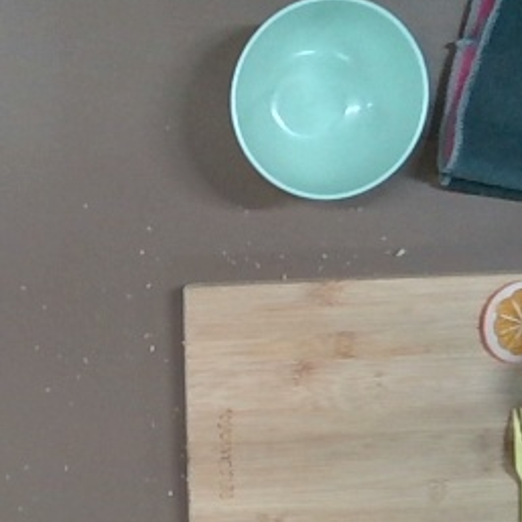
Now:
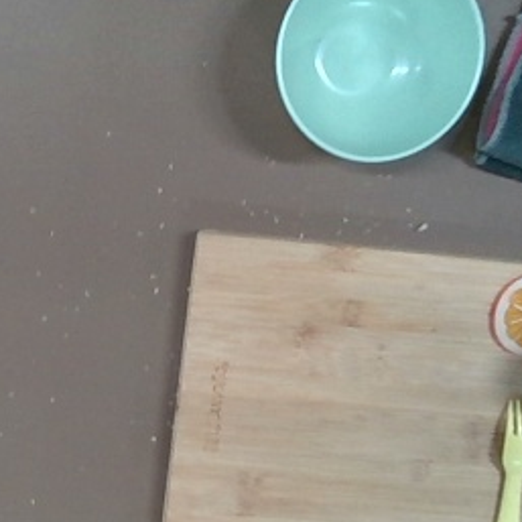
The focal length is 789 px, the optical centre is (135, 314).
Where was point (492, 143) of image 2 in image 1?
[452, 164]
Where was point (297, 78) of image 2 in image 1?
[256, 129]
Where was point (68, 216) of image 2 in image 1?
[57, 288]
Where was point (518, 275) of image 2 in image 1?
[500, 286]
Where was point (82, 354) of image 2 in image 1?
[89, 419]
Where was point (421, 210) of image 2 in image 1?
[396, 236]
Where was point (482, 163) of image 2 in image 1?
[447, 184]
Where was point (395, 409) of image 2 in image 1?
[401, 432]
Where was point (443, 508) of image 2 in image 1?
out of view
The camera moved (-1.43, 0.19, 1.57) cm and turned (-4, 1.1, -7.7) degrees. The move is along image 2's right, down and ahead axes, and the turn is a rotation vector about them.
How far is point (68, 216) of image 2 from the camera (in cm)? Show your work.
In image 1: (57, 288)
Lens distortion: small
With the camera's turn undone = (57, 288) rotated by (4, -1.1, 7.7) degrees = (49, 221)
Disparity in x = 49 − 68 = -19 px
Pixels from centre = 49 − 135 = -86 px
Depth = (focal length × move right − pixels from centre × move ahead) / disparity = (789 × (-1.43) − (-86) × 1.57) / (-19) = (-1128.27 − (-135.02)) / (-19) = -993.25 / (-19) = 52.3 cm
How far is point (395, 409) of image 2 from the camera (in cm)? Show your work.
In image 1: (401, 432)
Lens distortion: small
With the camera's turn undone = (401, 432) rotated by (4, -1.1, 7.7) degrees = (368, 409)
Disparity in x = 368 − 395 = -27 px
Pixels from centre = 368 − 135 = 233 px
Depth = (focal length × move right − pixels from centre × move ahead) / disparity = (789 × (-1.43) − 233 × 1.57) / (-27) = (-1128.27 − 365.81) / (-27) = -1494.08 / (-27) = 55.3 cm
